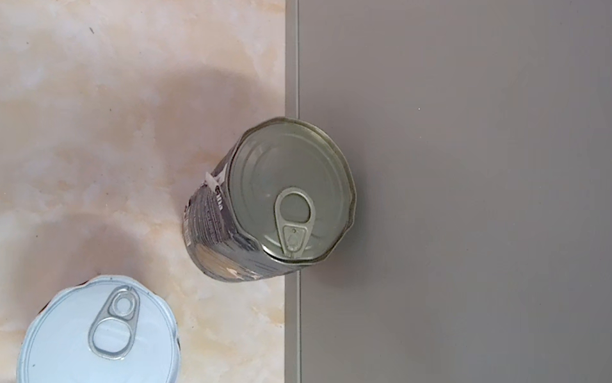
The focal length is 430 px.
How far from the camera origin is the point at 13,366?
0.231 metres

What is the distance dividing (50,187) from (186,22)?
15.9cm

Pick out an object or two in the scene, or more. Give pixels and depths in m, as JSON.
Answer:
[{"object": "dark-labelled tall can", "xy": [273, 201], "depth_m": 0.216}]

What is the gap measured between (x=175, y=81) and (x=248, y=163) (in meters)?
0.140

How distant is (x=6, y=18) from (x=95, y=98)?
0.245ft

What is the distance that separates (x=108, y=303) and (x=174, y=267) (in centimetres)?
7.9

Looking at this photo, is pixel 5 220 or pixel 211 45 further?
pixel 211 45

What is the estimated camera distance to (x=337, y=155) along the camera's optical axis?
0.780ft

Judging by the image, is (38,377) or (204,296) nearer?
(38,377)

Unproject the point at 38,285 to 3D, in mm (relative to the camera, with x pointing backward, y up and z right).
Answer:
(-246, -53, -162)

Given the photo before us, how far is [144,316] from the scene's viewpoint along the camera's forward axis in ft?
0.708

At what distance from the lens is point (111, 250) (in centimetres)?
27.0

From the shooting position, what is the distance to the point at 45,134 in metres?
0.266

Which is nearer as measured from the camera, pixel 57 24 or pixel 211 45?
pixel 57 24

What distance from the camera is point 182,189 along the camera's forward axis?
302 mm

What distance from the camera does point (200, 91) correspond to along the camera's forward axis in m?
0.326

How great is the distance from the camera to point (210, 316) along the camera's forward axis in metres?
0.290

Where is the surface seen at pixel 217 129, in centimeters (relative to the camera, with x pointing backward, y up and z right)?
(-32.6, 4.5, -6.9)
